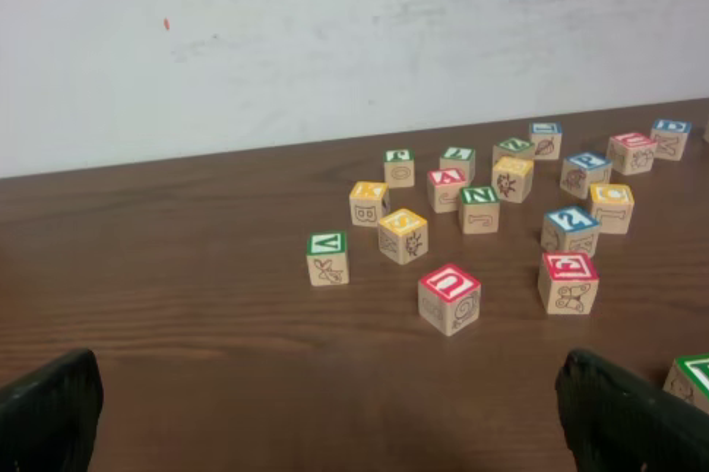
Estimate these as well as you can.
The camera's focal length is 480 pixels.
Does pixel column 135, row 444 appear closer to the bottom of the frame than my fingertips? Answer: Yes
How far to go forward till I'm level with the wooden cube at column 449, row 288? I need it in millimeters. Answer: 185 millimeters
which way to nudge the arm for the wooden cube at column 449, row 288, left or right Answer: Right
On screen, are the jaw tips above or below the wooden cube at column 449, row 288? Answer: Below
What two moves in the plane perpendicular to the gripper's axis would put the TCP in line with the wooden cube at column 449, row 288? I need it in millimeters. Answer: Right by 81 millimeters, then down by 111 millimeters
